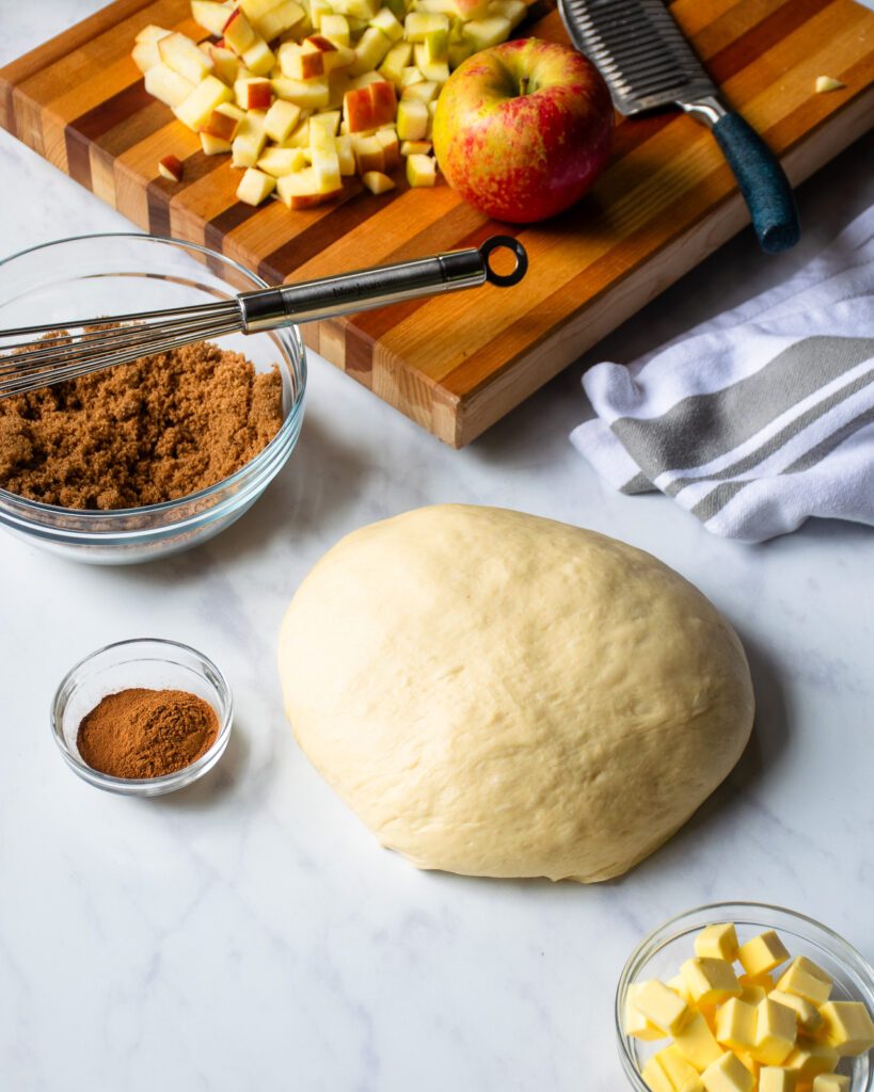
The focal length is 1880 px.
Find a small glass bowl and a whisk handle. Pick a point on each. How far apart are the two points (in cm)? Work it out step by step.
Small glass bowl: pixel (149, 677), depth ≈ 78.3 cm
Whisk handle: pixel (380, 285), depth ≈ 79.3 cm
Gap in the image plane ≈ 19.1 cm
Depth gap = 79.3 − 78.3 = 1.0 cm
Straight-line distance = √(gap in the image plane² + depth gap²) = √(19.1² + 1.0²) = 19.1 cm
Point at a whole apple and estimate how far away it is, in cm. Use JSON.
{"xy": [523, 130], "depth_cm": 83.3}
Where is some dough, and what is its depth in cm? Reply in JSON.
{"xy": [511, 691], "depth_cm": 72.7}
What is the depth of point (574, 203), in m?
0.89
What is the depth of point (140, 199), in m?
0.91
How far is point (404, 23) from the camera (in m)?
0.93
